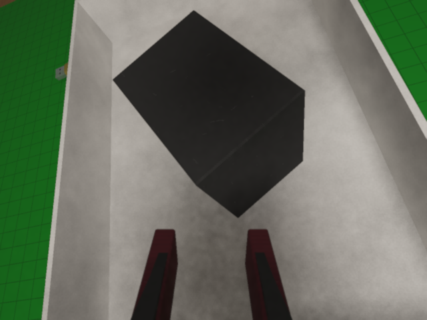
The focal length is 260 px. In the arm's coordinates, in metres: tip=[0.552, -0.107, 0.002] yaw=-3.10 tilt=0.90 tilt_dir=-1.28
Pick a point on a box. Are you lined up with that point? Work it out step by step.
Box: pixel (218, 111)
Going straight down, the gripper lands at: (249, 255)
Gap right in the image ≈ 0.003 m
Gap up in the image ≈ 0.052 m
Image right, in the arm's axes = (cos(yaw), sin(yaw)) = (cos(-3.10), sin(-3.10)) = (-0.999, -0.042)
Image up, in the arm's axes = (-sin(yaw), cos(yaw)) = (0.042, -0.999)
Move = gap right × image right + gap up × image up = 0.003 × (-0.999, -0.042) + 0.052 × (0.042, -0.999) = (-0.001, -0.052) m
Target = tip + move = (0.552, -0.107) + (-0.001, -0.052) = (0.551, -0.159) m
Length of the move = √((-0.001)² + (-0.052)²) = 0.052 m
Lined up (within 0.02 m)? 0.052 ≥ 0.02, so no
